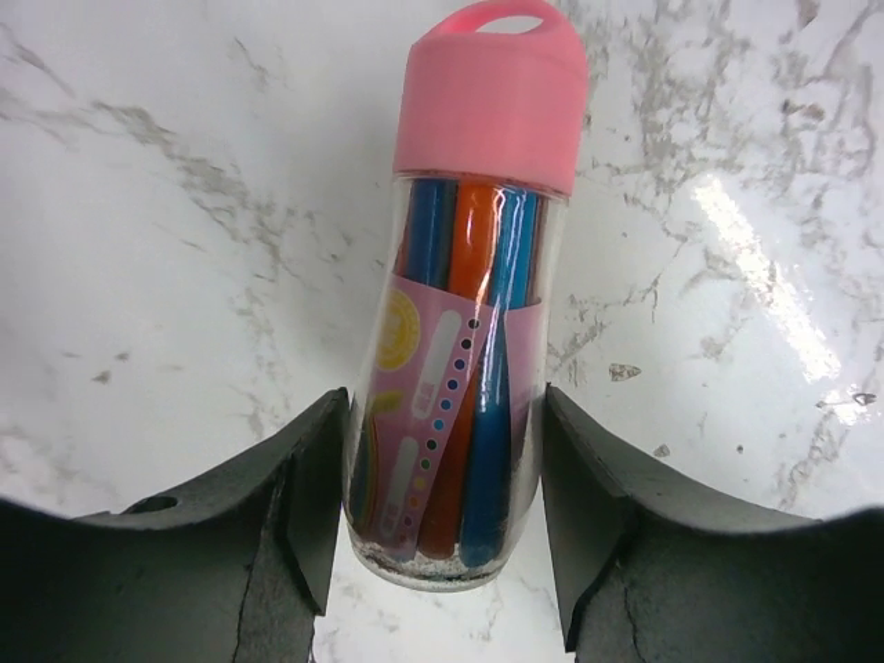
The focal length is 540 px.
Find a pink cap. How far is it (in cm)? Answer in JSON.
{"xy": [491, 90], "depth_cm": 10.8}
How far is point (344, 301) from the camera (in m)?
0.202
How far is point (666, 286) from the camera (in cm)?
18.7
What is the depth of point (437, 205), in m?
0.115
